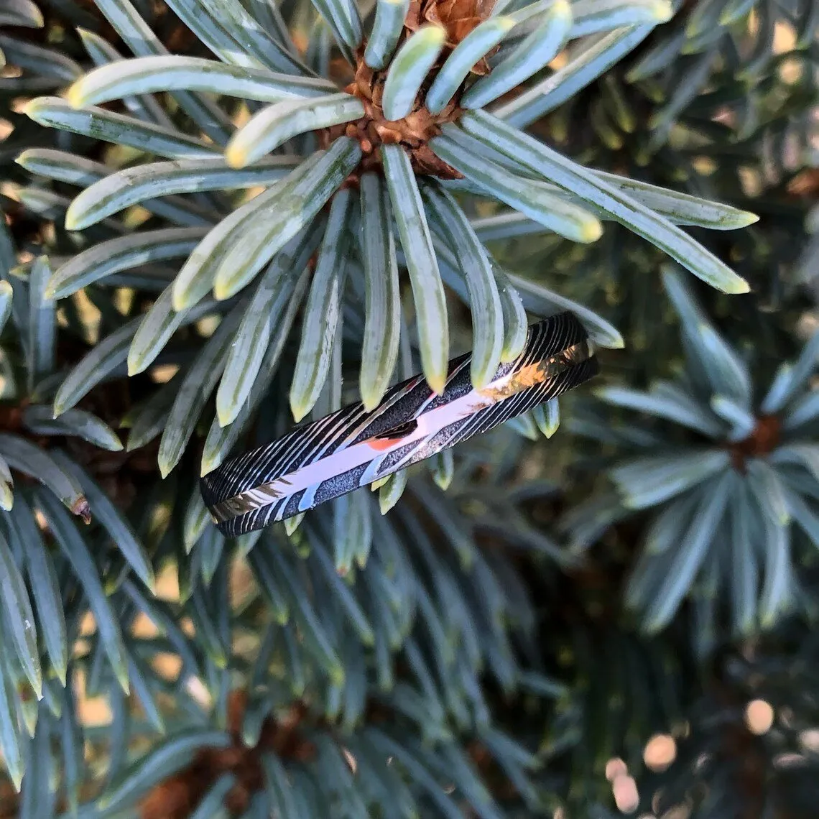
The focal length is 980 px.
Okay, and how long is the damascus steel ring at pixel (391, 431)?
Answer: 0.8 inches
